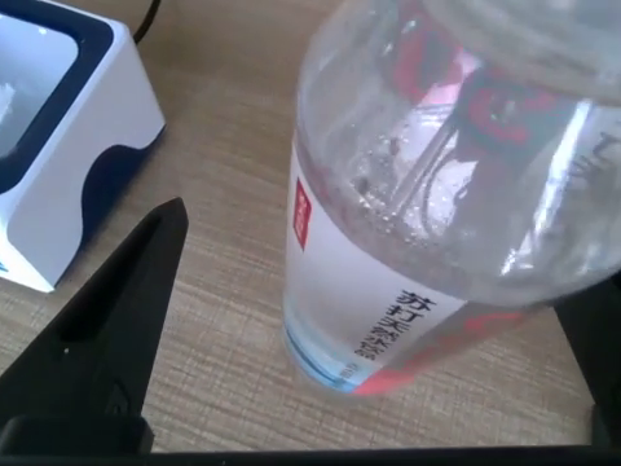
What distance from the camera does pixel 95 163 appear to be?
208 millimetres

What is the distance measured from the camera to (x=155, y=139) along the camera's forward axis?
246 millimetres

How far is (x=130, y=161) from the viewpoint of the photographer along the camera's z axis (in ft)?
0.765

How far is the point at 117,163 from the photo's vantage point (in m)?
0.224
